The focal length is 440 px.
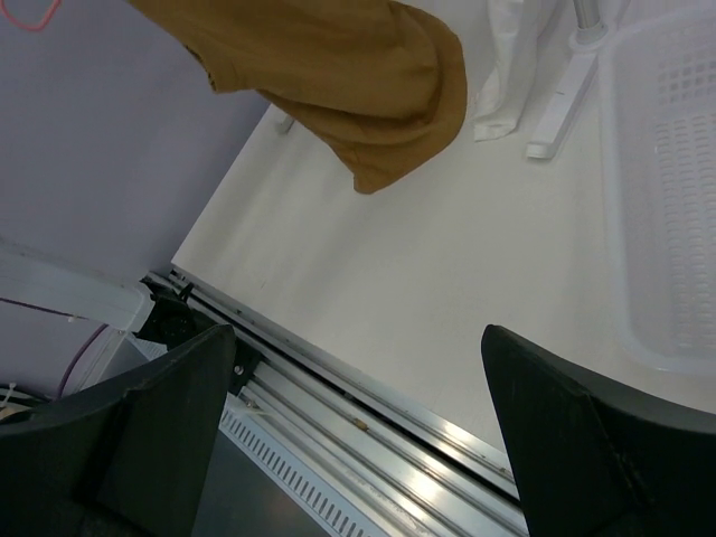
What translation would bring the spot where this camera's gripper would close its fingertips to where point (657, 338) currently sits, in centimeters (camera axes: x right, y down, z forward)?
(24.4, 3.4, 20.7)

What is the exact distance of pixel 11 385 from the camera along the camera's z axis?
30.42 inches

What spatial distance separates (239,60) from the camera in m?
0.436

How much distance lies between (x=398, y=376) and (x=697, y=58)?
17.49 inches

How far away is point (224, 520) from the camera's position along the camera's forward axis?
55.2 centimetres

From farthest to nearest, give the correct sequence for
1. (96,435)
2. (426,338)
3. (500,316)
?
(426,338) → (500,316) → (96,435)

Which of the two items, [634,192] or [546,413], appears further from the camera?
[634,192]

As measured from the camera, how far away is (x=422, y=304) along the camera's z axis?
21.15 inches

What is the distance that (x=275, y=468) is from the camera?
0.545 metres

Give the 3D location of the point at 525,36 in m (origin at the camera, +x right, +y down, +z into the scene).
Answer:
(0.176, -0.256, 0.469)

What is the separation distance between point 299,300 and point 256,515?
283mm

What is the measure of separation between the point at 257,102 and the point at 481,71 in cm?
51.7

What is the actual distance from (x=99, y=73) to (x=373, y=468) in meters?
0.760

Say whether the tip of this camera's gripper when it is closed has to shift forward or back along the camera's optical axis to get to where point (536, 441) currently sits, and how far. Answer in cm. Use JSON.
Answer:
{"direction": "back", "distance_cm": 4.6}

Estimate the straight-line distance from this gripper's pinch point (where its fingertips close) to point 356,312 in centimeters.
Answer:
43.5

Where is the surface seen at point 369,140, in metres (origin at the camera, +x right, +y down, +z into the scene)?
(0.010, -0.181, 0.595)

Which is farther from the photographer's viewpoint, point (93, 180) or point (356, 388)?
point (93, 180)

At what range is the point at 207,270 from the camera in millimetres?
796

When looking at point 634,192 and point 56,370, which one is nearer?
point 634,192

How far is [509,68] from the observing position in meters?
0.483

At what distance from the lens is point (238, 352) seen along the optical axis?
645mm

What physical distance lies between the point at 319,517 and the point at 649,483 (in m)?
0.500

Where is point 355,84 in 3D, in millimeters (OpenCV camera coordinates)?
(-9, -233, 539)

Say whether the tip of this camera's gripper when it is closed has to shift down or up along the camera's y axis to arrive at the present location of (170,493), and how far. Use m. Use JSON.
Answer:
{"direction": "down", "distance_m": 0.030}

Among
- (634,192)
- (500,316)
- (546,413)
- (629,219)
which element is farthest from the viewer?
(500,316)

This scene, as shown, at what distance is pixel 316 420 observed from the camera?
545 mm

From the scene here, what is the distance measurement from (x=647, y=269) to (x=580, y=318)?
7.8 centimetres
